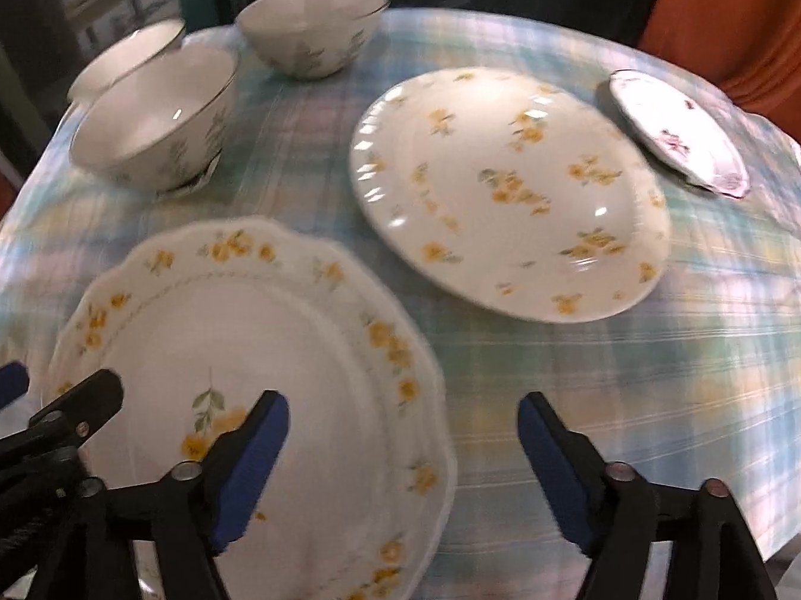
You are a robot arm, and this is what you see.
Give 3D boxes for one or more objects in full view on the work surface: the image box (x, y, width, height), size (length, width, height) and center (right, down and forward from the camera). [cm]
1. round yellow floral plate: [350, 68, 320, 255]; [19.8, 19.4, 3.4]; [7.3, -7.4, 21.0] cm

